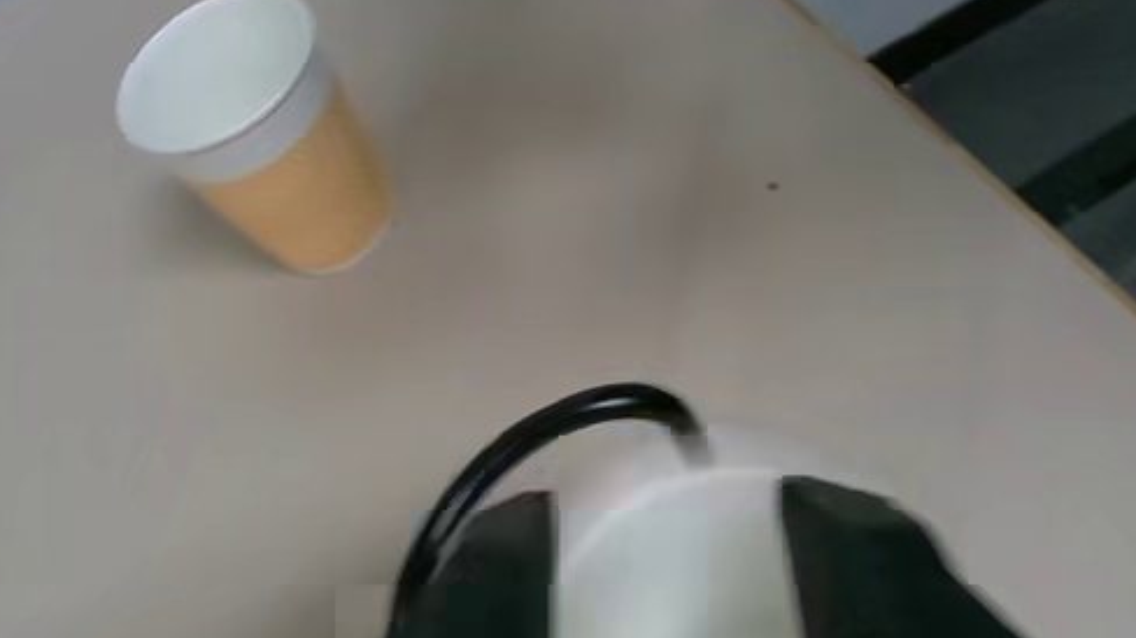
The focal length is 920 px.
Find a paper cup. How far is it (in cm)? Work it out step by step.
Pixel: (229, 124)
Endpoints: (164, 29), (389, 210)
Size in the image = √((389 - 164)² + (210 - 29)²) = 289 px
Physical size ≈ 9.2 cm
Depth = focal length · physical size / size in the image = 920 · 9.2 / 289 = 29.3 cm
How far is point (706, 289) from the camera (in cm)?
28.9
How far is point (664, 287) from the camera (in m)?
0.292
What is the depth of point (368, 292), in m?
0.317
